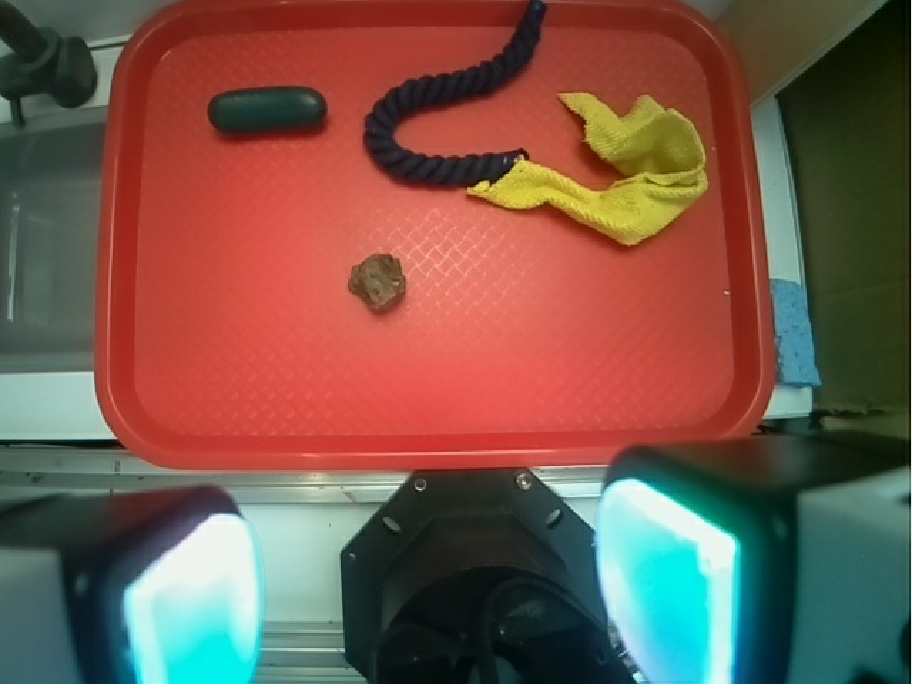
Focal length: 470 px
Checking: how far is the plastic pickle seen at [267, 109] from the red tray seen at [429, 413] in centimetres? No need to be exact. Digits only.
21
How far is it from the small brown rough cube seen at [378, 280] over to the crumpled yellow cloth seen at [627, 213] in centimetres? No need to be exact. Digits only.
15
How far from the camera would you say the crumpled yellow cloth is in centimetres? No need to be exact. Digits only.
27
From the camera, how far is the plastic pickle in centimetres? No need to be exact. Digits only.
28
